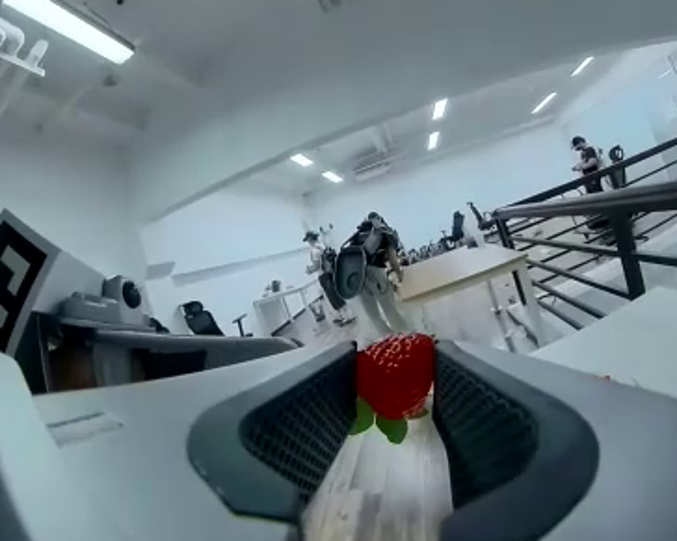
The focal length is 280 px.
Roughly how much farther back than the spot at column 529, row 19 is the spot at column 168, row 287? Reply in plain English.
1.78 meters more distance.
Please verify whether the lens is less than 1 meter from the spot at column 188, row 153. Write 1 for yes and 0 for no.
0
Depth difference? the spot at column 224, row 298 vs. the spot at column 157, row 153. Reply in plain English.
About 1.51 meters further away.
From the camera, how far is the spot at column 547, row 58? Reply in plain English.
The spot at column 547, row 58 sits about 1.62 meters away.
